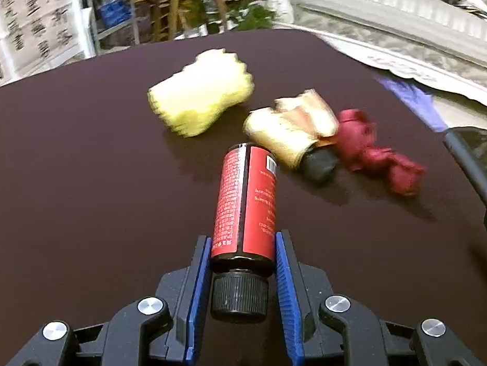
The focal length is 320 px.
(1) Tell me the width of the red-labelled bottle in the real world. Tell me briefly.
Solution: Close to 0.9 inches.
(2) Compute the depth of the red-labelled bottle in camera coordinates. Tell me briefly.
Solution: Its depth is about 4.1 inches.
